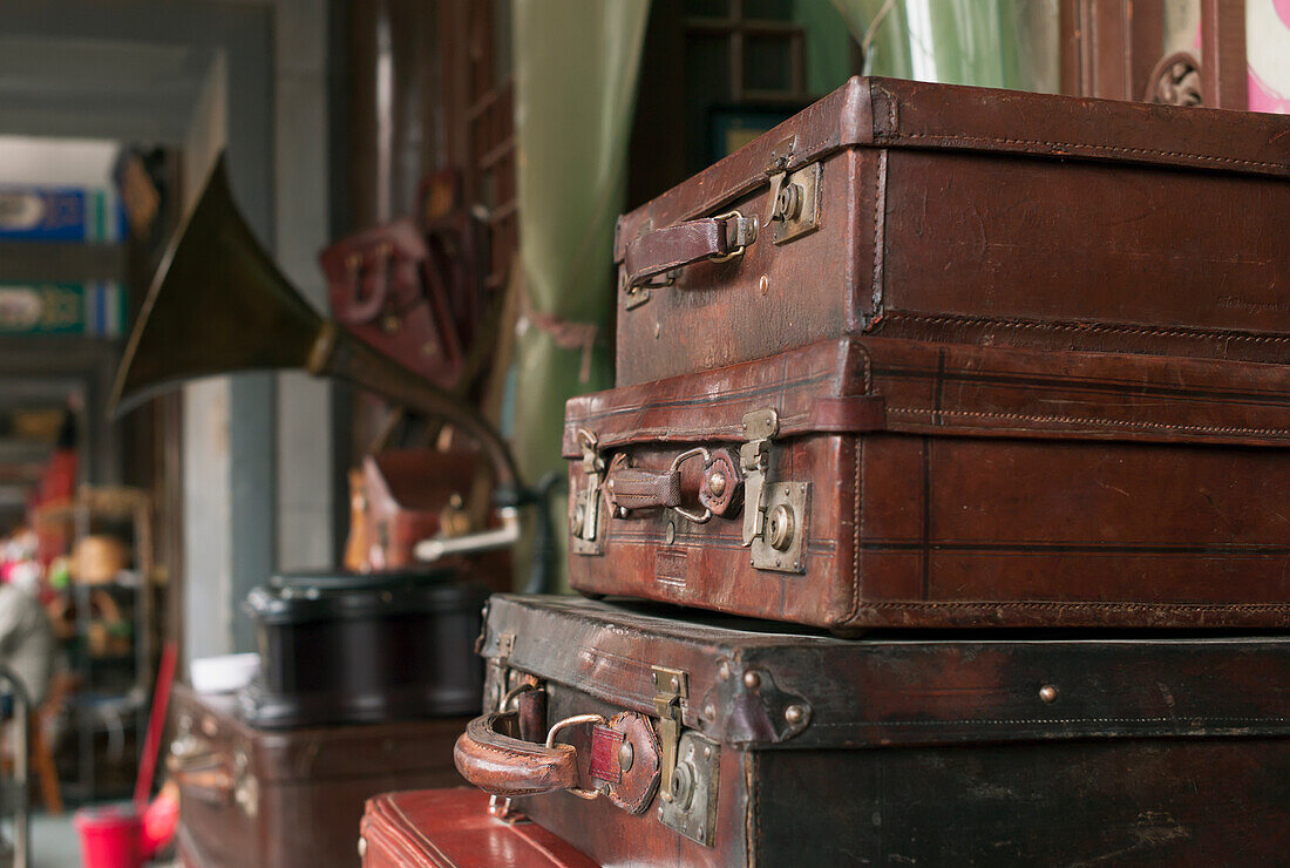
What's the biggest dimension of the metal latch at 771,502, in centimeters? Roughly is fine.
11 cm
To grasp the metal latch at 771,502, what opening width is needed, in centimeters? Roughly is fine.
4 cm
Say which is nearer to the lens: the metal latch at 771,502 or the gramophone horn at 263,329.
the metal latch
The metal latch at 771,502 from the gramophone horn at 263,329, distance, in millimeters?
1355 mm
